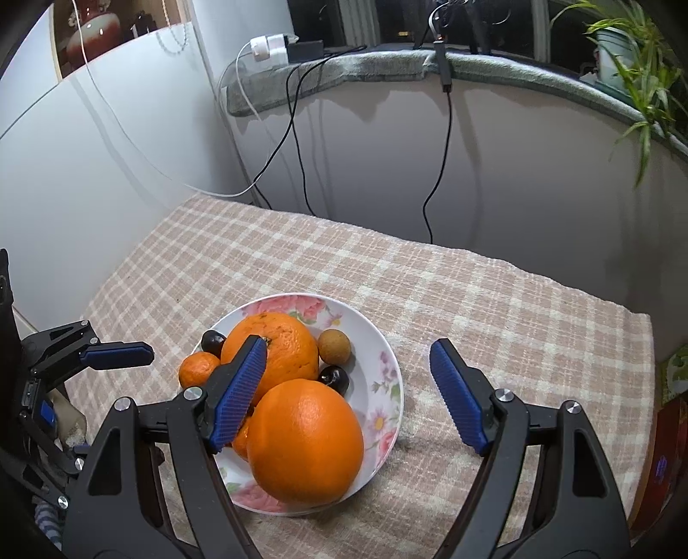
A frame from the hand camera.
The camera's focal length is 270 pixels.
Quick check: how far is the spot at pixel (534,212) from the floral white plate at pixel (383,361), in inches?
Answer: Approximately 12.7in.
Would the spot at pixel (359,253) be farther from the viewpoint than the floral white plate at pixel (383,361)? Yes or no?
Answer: yes
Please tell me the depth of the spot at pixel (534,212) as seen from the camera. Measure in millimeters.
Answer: The depth is 312mm.
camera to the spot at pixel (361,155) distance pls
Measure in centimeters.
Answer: That's 41.4cm.
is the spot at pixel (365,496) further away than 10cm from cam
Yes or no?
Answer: yes
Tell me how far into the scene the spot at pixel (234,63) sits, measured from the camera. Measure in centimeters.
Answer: It's roughly 42.6cm from the lens.
